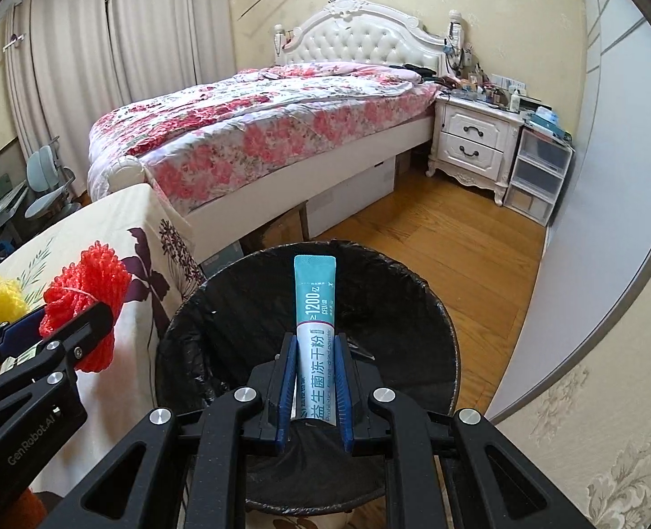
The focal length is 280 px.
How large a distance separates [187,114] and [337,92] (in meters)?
0.573

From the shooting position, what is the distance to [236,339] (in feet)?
0.955

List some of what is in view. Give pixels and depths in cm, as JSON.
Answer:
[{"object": "teal sachet", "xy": [315, 330], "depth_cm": 12.1}, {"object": "black-lined bin", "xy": [405, 289], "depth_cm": 27.7}]

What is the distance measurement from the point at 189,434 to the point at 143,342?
0.507 ft

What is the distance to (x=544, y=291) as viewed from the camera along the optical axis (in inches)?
29.18

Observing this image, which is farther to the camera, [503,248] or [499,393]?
[503,248]

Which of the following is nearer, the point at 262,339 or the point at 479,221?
the point at 262,339

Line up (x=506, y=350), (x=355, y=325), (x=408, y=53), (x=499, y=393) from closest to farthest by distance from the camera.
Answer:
(x=355, y=325) < (x=499, y=393) < (x=506, y=350) < (x=408, y=53)

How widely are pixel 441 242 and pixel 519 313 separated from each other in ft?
1.579

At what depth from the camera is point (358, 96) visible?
3.147 ft

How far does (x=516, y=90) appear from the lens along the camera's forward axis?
118.6 centimetres

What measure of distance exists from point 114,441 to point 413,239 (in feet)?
4.075

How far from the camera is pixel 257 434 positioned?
0.063 meters

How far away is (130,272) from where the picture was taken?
20.7 centimetres

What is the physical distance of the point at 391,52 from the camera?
62.29 inches

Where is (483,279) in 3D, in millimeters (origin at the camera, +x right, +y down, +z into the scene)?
(647, 55, 1011)

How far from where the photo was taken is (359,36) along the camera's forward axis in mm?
1645

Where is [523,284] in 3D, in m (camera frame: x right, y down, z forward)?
(0.848, 0.078, 0.971)
